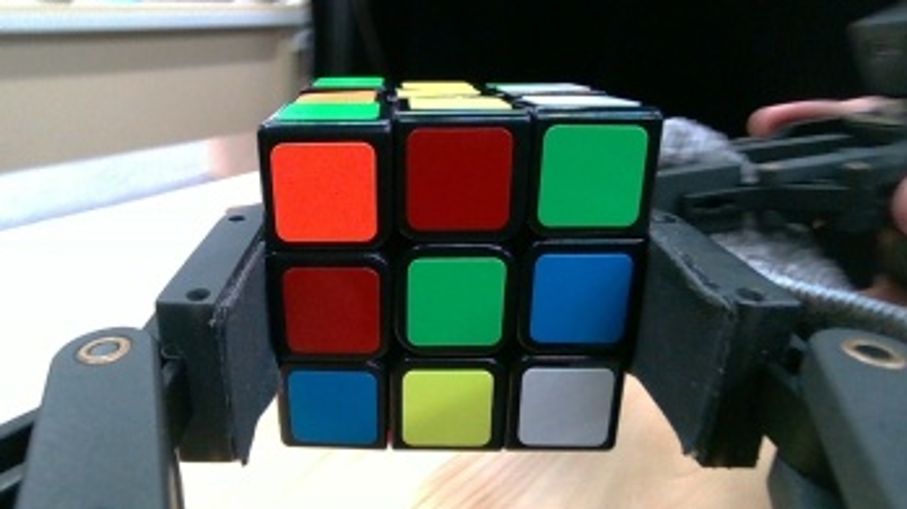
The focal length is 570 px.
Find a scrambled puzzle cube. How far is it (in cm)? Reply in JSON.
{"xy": [458, 190], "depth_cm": 8.4}
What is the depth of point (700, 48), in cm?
106.8
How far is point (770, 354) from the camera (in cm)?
7.0
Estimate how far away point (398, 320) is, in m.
0.092
